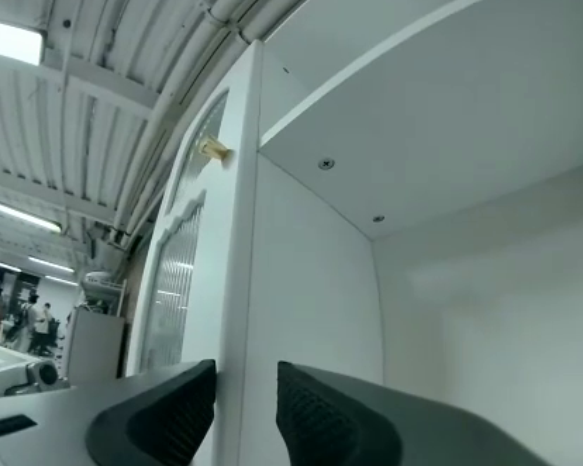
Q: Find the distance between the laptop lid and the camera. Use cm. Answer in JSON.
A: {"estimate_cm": null}
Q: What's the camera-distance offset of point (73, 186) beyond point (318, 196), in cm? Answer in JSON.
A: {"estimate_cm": 154}
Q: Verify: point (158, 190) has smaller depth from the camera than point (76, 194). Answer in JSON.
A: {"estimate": true}
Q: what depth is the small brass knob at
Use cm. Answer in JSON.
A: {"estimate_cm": 16}
